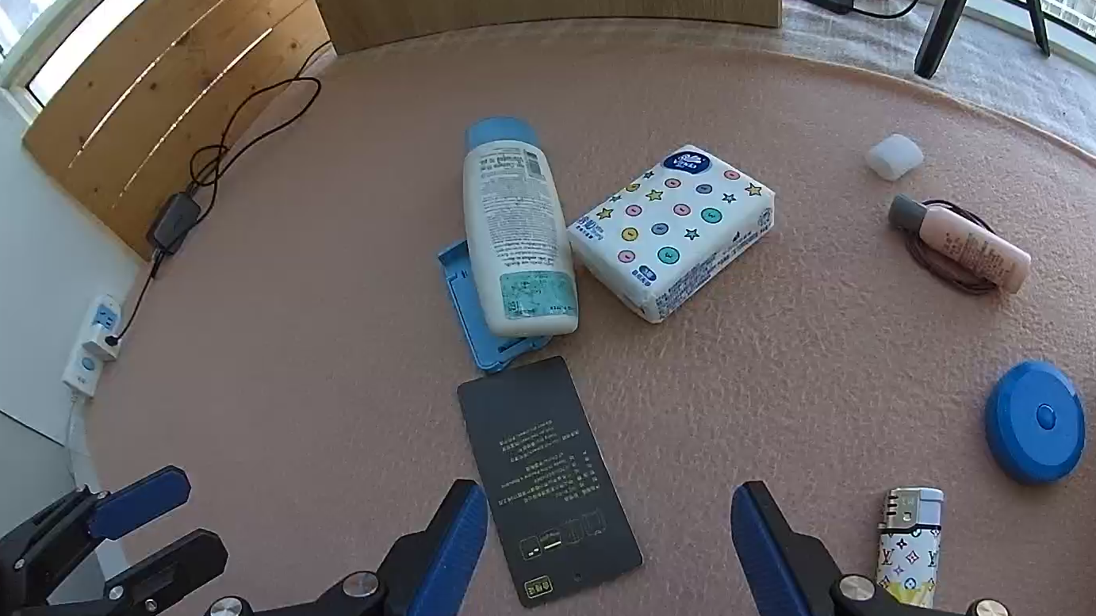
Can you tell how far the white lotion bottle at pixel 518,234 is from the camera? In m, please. 0.201 m
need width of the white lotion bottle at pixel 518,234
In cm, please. 4.6 cm
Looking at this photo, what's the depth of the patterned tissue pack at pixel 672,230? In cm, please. 18.5 cm
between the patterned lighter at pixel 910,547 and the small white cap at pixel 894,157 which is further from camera the small white cap
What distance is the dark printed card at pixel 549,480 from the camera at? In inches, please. 7.2 in
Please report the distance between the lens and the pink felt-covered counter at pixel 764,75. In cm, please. 26.0 cm
